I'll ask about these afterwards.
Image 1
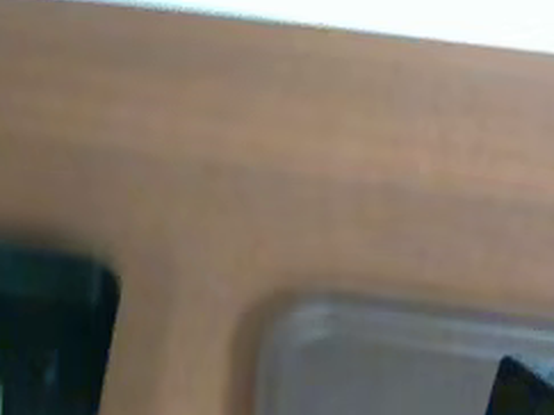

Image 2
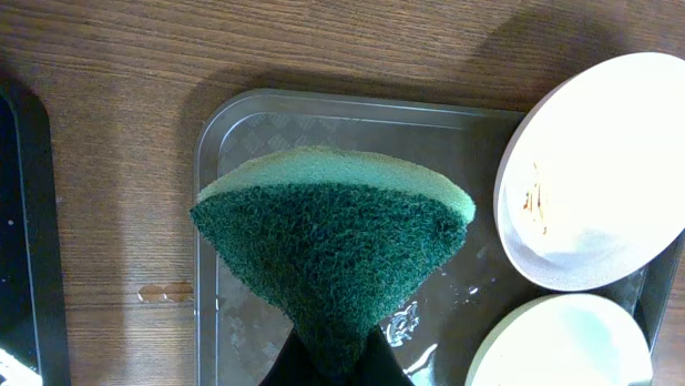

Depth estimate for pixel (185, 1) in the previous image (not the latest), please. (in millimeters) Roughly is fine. About 597mm.
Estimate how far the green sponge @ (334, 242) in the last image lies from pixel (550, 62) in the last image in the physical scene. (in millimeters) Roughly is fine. About 288mm.
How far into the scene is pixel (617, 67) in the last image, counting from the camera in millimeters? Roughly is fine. About 240mm.
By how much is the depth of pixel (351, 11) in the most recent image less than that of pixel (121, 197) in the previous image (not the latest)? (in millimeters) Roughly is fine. 252mm.
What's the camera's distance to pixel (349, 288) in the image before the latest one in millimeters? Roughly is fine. About 484mm.
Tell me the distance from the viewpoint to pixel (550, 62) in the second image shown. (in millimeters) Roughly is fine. About 278mm.
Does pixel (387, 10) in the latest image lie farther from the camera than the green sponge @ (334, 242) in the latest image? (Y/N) Y.
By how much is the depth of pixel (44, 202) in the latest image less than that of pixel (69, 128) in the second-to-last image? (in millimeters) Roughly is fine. 298mm.
